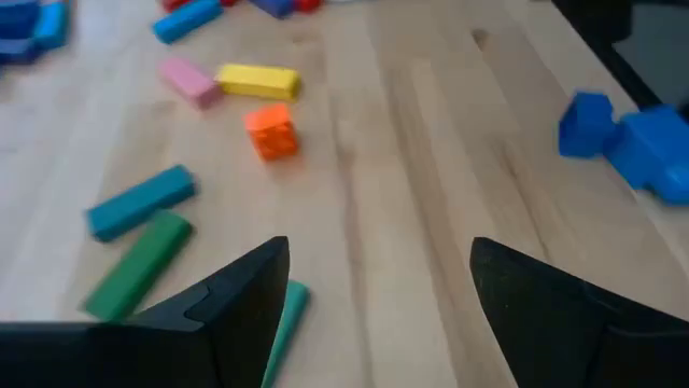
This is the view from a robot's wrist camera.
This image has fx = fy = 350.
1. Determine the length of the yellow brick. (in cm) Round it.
Approx. 7 cm
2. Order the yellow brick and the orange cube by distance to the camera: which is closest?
The orange cube
